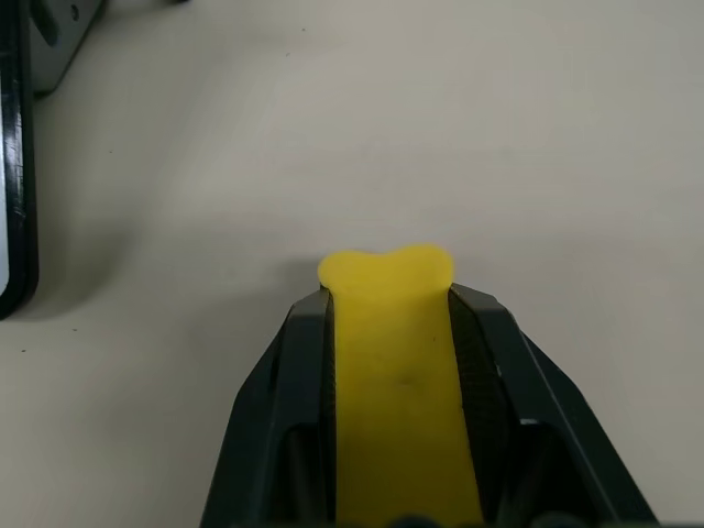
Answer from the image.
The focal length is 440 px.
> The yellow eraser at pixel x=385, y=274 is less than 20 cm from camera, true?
yes
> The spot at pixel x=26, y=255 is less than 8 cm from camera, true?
no
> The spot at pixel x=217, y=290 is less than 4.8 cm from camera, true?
no
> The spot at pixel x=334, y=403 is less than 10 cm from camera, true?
yes
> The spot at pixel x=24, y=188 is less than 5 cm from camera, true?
no
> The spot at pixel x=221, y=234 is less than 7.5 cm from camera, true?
no
